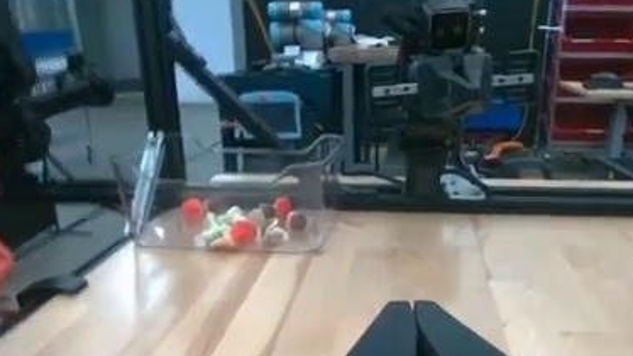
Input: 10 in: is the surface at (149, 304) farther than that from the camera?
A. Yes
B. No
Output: A
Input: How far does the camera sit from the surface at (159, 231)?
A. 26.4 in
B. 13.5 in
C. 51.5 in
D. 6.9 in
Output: A
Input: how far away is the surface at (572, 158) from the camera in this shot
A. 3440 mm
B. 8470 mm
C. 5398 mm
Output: A
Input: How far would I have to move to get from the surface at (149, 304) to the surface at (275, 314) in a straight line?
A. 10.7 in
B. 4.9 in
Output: B
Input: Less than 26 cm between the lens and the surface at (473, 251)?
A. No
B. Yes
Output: A
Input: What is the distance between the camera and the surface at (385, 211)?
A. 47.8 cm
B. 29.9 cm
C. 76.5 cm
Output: C
